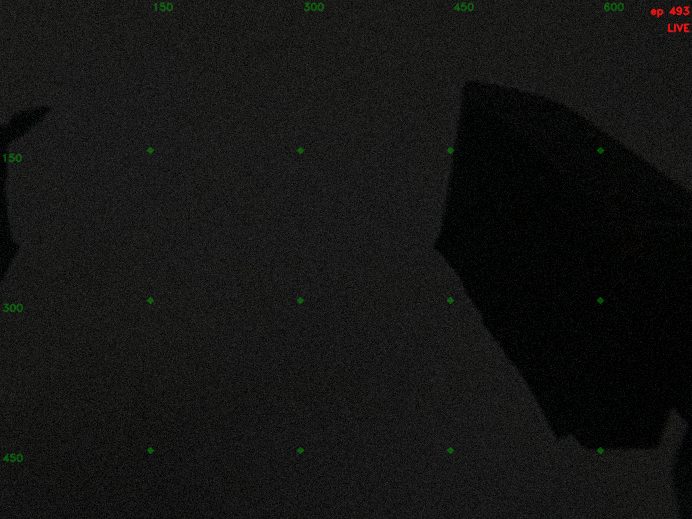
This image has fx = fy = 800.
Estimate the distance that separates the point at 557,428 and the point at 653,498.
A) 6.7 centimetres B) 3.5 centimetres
A
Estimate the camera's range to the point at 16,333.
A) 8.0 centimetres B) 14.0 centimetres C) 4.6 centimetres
B
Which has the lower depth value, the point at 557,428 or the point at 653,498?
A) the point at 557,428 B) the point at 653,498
A
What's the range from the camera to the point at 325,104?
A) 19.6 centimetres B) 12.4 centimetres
A
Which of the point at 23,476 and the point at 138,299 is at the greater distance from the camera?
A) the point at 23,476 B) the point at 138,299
B
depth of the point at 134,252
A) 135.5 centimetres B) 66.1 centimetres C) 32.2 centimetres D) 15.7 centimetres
D
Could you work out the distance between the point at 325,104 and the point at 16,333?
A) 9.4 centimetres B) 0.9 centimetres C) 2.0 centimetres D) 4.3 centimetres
A
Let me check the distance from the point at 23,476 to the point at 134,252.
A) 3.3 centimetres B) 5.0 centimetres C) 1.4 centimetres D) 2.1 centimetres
B
